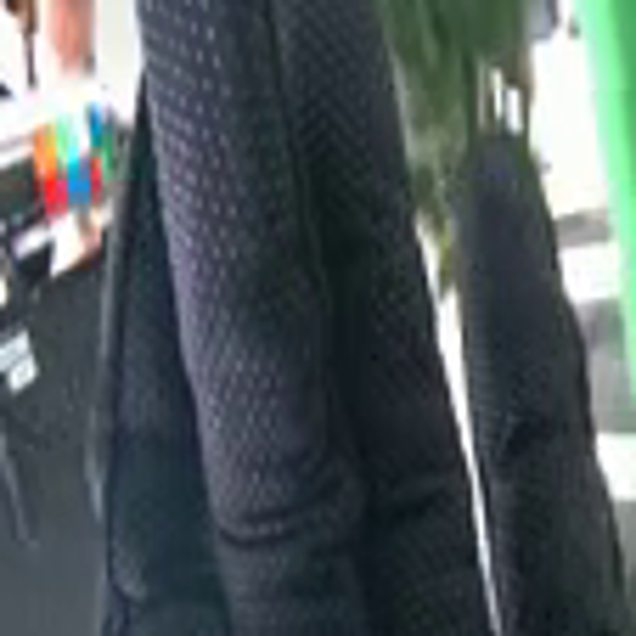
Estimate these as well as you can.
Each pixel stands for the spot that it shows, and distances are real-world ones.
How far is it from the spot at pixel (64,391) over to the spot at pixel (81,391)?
about 1.8 centimeters
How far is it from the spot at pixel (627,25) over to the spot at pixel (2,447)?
about 129.6 centimeters
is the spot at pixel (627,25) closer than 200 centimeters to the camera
yes
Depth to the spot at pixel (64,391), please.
about 76.4 centimeters
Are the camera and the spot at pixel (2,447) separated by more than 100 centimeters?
no
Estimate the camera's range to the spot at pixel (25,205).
about 67.7 centimeters
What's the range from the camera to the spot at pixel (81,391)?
about 77.2 centimeters
